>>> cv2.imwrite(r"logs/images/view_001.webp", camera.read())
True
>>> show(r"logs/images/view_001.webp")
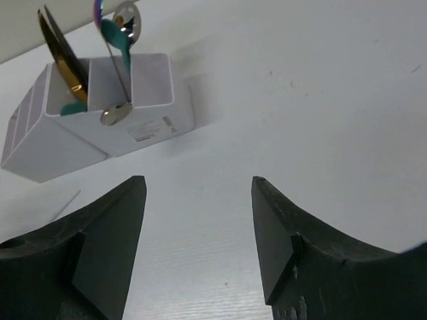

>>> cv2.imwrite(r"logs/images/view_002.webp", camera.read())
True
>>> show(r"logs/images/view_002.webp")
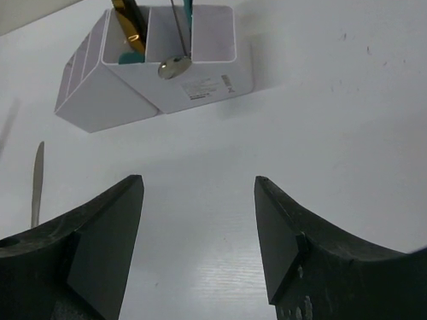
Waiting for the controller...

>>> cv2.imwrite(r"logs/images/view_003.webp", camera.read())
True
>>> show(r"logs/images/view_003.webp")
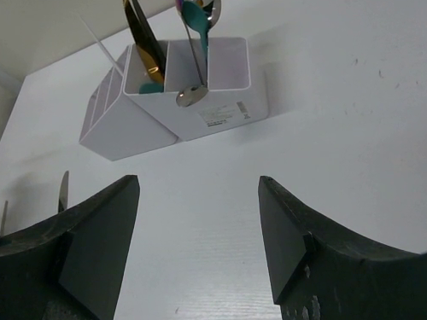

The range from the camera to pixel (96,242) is 9.8 cm.
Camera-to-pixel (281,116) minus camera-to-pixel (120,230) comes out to 32.7 cm.
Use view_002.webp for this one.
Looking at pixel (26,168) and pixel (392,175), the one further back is pixel (26,168).
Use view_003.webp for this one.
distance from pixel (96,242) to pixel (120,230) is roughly 2.5 cm
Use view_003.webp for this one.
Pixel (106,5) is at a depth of 70.1 cm.
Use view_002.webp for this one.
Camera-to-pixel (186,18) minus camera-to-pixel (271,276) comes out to 31.0 cm.
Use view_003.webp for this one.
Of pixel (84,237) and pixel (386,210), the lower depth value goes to pixel (84,237).
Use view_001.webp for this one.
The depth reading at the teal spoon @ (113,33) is 42.5 cm.
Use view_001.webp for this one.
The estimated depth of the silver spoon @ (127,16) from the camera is 43.0 cm.
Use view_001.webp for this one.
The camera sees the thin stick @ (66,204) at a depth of 50.7 cm.
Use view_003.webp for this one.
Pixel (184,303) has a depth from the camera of 40.3 cm.
